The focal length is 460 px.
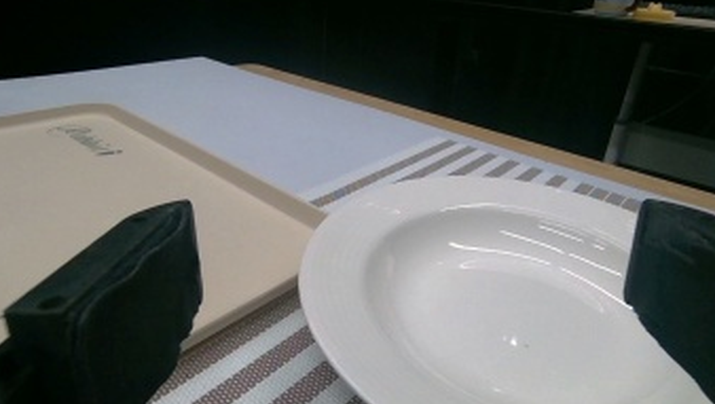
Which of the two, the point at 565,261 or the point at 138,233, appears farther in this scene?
the point at 565,261

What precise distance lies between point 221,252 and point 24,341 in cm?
22.3

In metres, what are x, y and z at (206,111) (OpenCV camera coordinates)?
(-0.170, -0.103, 0.519)

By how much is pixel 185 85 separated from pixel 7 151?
252 millimetres

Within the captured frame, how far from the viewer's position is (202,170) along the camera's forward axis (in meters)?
0.37

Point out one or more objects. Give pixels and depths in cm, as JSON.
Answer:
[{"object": "plate", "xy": [493, 292], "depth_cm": 24.5}, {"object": "tray", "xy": [49, 189], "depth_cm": 33.5}]

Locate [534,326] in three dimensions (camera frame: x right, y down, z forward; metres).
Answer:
(0.087, 0.061, 0.225)

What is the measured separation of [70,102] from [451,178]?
0.46 m

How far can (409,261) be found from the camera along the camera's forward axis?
0.25m

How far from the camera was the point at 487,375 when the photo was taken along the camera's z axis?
0.20 meters

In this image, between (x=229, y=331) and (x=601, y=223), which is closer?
(x=229, y=331)

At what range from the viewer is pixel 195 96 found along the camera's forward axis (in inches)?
22.48

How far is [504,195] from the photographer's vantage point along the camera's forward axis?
0.29m

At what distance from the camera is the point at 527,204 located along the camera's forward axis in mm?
285

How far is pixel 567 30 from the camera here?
1.10 m

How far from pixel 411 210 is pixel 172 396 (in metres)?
0.15

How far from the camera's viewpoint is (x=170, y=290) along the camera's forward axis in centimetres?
7.7

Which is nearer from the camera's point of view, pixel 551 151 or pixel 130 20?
pixel 551 151
